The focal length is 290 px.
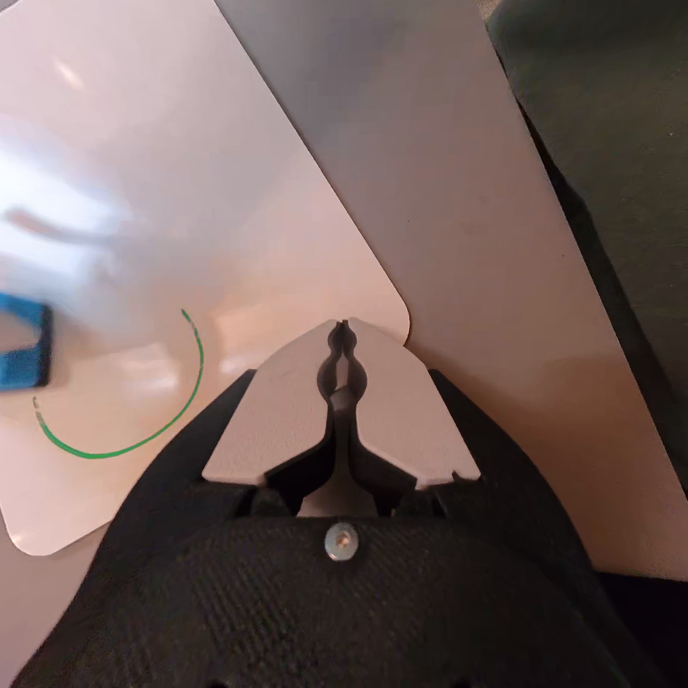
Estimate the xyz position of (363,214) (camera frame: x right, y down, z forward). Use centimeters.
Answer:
(1.1, -7.0, 15.5)

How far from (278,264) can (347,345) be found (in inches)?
2.62

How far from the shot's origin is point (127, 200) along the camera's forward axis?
0.546ft

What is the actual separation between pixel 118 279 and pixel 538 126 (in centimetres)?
24.0

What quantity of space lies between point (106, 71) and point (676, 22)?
283 mm

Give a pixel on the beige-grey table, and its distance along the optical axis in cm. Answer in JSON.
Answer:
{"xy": [484, 260], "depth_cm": 14.8}

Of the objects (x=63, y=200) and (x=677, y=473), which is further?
(x=63, y=200)

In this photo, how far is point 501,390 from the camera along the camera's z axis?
0.456ft

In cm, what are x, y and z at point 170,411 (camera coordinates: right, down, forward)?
(-8.9, 3.5, 14.9)

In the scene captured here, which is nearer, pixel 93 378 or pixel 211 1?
pixel 93 378

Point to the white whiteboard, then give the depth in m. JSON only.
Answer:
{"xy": [156, 186], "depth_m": 0.166}

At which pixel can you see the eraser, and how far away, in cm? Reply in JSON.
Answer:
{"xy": [22, 353], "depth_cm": 14.5}

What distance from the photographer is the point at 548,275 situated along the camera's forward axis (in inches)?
5.69

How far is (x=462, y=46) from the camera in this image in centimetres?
16.4

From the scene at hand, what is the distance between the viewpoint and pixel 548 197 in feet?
0.49

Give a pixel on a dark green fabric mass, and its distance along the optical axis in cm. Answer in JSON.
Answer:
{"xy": [614, 149], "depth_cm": 12.5}

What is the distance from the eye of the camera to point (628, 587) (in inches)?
4.72

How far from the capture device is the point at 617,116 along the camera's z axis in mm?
123

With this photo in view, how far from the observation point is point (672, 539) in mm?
125

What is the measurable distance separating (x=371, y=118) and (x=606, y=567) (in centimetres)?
24.7

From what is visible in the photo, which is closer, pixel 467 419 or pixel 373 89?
pixel 467 419
